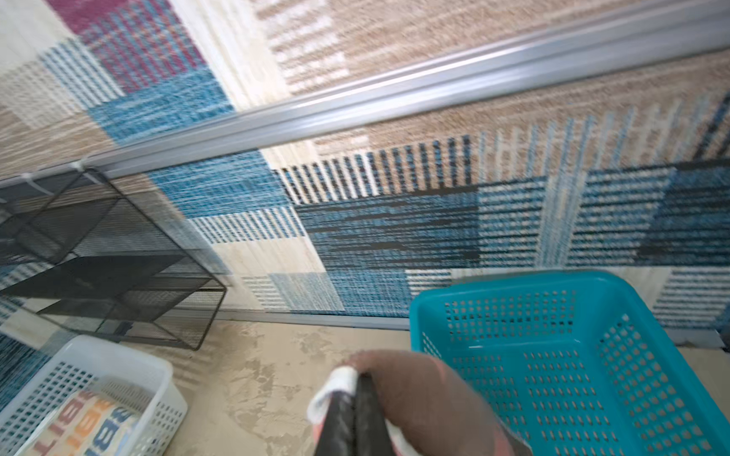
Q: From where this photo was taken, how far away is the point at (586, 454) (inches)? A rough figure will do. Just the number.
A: 13
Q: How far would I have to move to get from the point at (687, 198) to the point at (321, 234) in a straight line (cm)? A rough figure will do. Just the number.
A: 42
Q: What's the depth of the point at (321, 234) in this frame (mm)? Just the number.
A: 445
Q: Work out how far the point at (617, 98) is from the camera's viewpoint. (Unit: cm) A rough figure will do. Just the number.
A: 25
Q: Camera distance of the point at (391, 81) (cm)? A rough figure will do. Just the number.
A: 24
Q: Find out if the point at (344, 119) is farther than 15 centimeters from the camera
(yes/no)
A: yes
